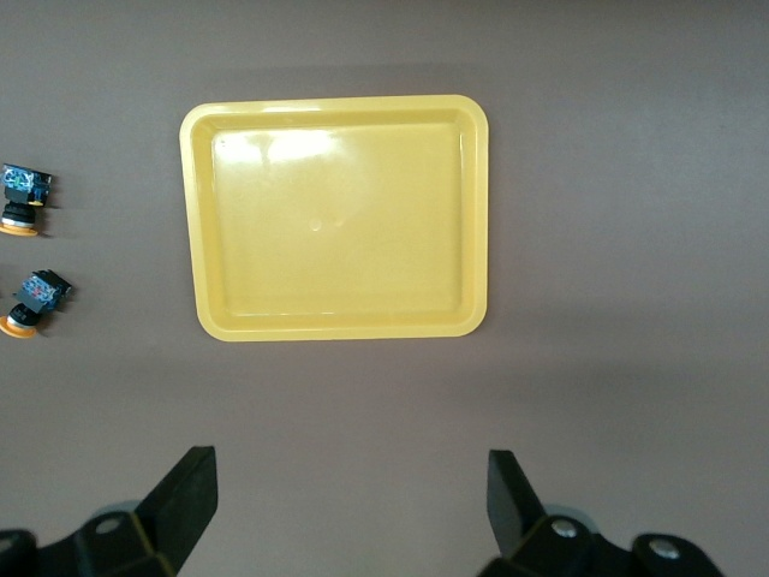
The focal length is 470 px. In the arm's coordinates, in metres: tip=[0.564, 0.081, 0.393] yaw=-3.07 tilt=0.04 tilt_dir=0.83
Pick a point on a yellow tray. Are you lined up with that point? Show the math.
Yellow tray: pixel (338, 210)
Spot straight below the gripper: (385, 291)
Error right in the picture ≈ -0.053 m
Error up in the picture ≈ 0.097 m
Picture right, in the arm's axes = (cos(yaw), sin(yaw)) = (cos(-3.07), sin(-3.07)) = (-0.997, -0.072)
Picture up, in the arm's axes = (-sin(yaw), cos(yaw)) = (0.072, -0.997)
Move = error right * picture right + error up * picture up = -0.053 * (-0.997, -0.072) + 0.097 * (0.072, -0.997) = (0.060, -0.093) m
Goal = tip + move = (0.564, 0.081) + (0.060, -0.093) = (0.624, -0.012) m
Distance to move = sqrt(0.060^2 + (-0.093)^2) = 0.111 m
Lined up (within 0.02 m)? 0.111 >= 0.02, so no
